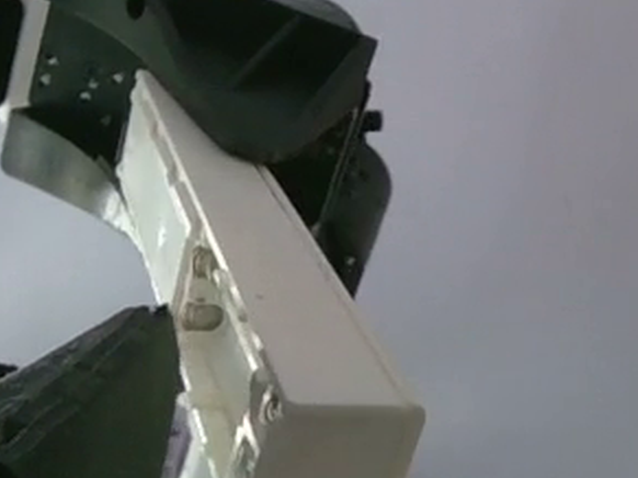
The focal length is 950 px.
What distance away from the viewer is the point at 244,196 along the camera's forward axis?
7.48 inches

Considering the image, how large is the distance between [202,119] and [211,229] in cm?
5.8

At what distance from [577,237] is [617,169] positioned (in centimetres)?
6.6

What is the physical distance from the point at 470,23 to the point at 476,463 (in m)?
0.40

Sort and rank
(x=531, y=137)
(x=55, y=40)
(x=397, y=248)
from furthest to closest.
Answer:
(x=397, y=248) → (x=531, y=137) → (x=55, y=40)

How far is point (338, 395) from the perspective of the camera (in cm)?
13.0

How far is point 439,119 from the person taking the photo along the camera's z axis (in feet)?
2.48

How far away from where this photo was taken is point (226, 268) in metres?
0.16

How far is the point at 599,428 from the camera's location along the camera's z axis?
0.83 meters

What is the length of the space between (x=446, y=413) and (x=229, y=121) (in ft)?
2.23

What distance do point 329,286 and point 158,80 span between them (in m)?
0.10

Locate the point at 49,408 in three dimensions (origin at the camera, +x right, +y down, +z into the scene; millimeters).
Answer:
(-28, 18, 104)

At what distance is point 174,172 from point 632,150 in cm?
59.4

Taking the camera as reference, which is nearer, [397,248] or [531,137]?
[531,137]

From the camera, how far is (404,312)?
82.7cm

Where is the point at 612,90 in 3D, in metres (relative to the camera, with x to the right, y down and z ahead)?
(0.229, -0.115, 0.712)

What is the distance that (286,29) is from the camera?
0.874 feet

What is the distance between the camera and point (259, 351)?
0.14 meters

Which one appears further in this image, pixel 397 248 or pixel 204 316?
pixel 397 248

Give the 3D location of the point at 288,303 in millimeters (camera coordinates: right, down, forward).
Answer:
(-4, 10, 151)

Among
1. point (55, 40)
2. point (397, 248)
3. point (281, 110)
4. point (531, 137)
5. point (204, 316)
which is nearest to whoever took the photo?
point (204, 316)

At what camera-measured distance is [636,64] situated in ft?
2.30

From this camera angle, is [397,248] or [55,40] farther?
[397,248]
